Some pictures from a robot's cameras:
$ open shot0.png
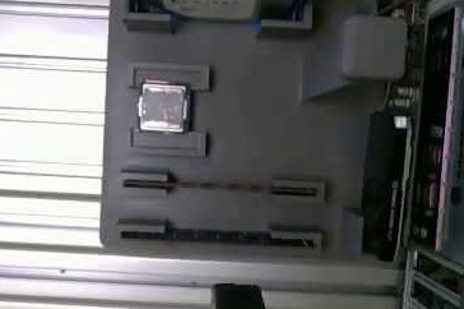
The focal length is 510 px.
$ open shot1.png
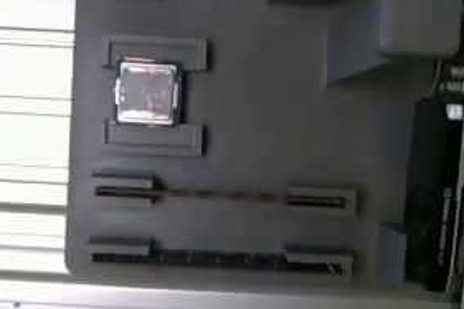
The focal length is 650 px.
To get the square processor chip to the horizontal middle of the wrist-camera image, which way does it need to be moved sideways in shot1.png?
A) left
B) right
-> B
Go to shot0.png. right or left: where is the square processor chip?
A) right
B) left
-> B
